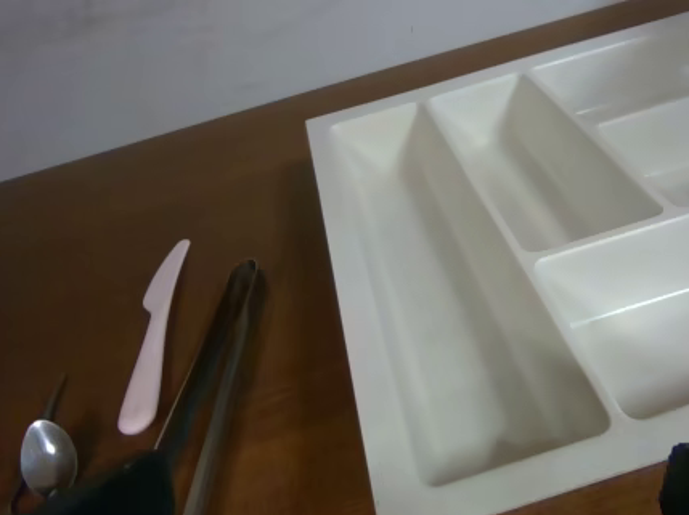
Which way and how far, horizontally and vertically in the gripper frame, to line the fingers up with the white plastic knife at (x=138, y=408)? left: 15.9 centimetres, then down: 11.6 centimetres
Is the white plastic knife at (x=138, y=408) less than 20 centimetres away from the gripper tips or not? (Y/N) N
